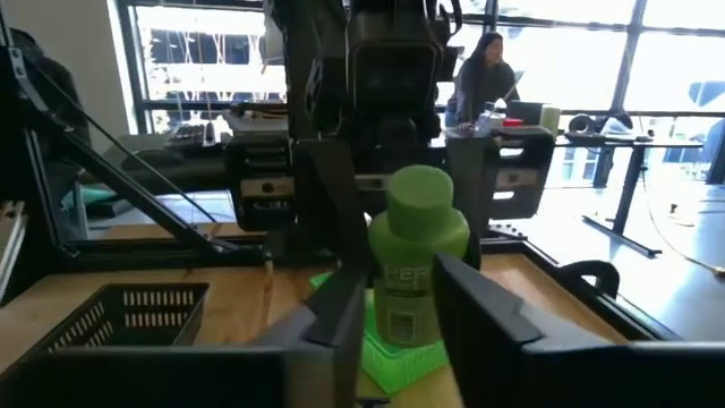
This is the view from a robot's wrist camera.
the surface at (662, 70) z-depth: 3.6 metres
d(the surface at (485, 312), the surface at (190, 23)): 3.5 metres
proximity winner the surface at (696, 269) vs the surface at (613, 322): the surface at (613, 322)
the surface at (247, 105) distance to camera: 1.2 metres
